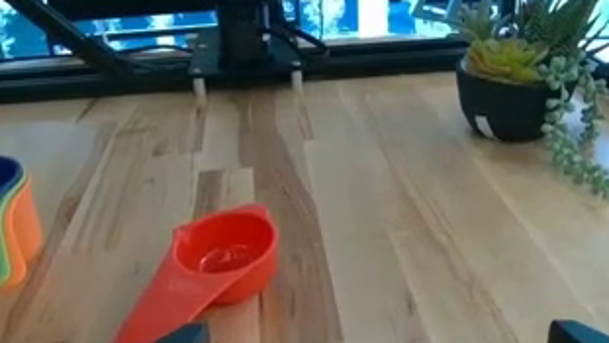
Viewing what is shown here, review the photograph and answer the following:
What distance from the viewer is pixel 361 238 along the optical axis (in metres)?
0.418

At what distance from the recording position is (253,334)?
0.335 meters

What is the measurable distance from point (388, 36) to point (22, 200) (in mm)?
540

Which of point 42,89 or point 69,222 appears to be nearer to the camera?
point 69,222

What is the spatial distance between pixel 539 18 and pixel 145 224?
0.358m

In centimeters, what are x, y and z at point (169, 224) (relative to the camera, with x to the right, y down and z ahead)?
(-9.5, 3.8, 45.0)

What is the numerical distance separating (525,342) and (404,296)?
72 millimetres

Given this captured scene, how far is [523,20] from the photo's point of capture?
55.0 centimetres

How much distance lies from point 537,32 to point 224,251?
12.95 inches

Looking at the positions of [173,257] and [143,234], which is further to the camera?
[143,234]

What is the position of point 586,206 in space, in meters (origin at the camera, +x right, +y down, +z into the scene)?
(0.198, 0.025, 0.440)

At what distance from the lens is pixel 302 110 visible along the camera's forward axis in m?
0.647

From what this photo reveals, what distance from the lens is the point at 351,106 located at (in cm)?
65.2

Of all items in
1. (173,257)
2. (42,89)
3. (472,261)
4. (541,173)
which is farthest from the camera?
(42,89)

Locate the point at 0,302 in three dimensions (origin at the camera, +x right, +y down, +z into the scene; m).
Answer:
(-0.179, 0.078, 0.373)

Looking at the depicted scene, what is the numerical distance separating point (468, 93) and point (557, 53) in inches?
2.98

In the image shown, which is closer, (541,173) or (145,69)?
(541,173)

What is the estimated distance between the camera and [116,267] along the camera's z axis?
40.2cm

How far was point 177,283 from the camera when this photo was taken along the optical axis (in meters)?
0.337

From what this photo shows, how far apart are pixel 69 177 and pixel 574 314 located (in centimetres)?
40.1

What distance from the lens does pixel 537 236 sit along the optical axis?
1.339 feet

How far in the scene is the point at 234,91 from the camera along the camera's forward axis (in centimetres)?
71.7

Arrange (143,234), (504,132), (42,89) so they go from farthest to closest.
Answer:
(42,89) → (504,132) → (143,234)
